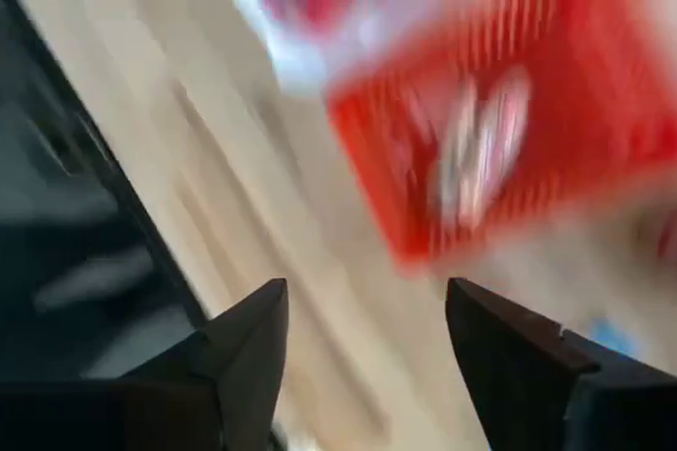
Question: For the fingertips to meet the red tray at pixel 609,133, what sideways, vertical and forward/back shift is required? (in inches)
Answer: Right by 5.6 inches, up by 1.0 inches, forward by 5.3 inches

